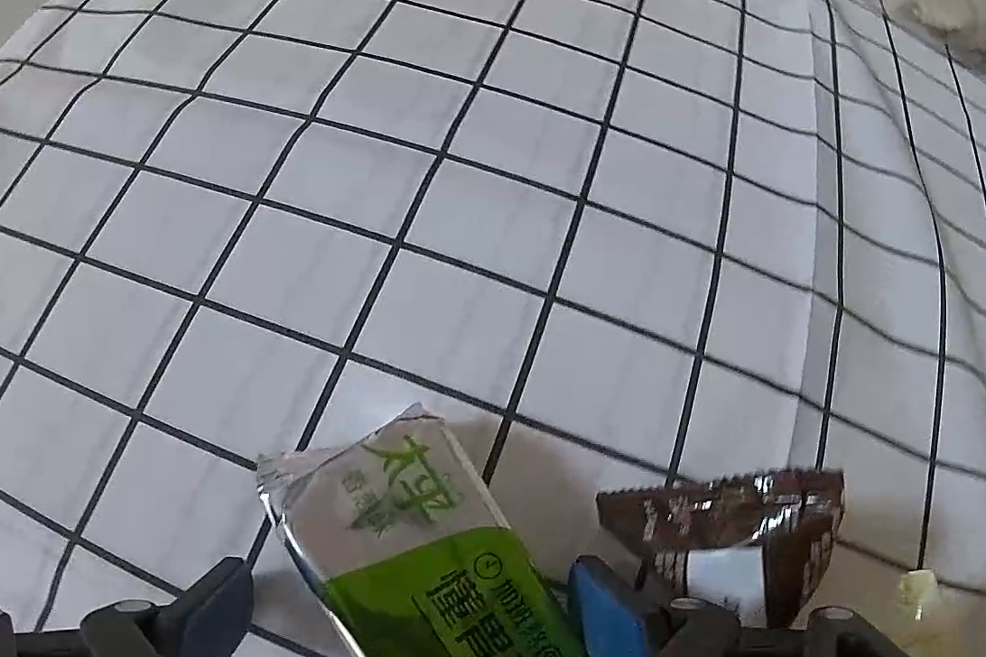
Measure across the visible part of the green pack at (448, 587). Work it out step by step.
Real span ≈ 4.2 cm
Edge pixels: (351, 649), (521, 542)
Span in the image = √((521 − 351)² + (649 − 542)²) = 201 px
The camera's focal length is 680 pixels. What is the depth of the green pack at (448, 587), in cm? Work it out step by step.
Distance from the camera = focal length × real span ÷ span in the image = 680 × 4.2 ÷ 201 = 14.2 cm
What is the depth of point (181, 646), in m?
0.105
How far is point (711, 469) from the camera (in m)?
0.171
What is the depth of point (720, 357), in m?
0.182
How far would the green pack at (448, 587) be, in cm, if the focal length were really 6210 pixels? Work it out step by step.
Distance from the camera = focal length × real span ÷ span in the image = 6210 × 4.2 ÷ 201 = 129.8 cm
